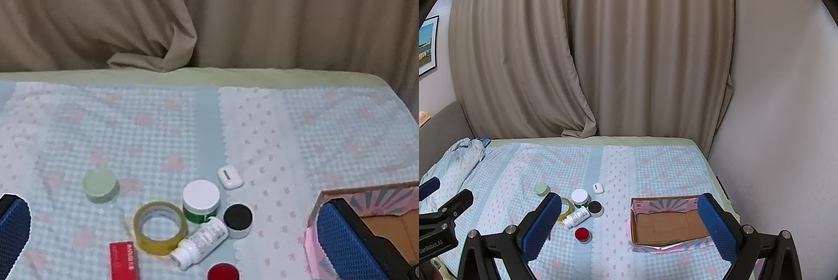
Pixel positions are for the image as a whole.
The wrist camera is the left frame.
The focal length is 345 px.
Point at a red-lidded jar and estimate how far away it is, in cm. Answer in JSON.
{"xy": [224, 279], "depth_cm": 54.7}
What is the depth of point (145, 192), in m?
0.757
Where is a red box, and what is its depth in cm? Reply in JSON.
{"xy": [126, 272], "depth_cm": 55.1}
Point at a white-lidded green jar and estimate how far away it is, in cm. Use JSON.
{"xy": [202, 200], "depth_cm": 67.2}
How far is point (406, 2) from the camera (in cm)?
89.8
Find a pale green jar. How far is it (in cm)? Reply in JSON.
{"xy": [102, 185], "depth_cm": 74.1}
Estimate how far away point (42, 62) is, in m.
1.041
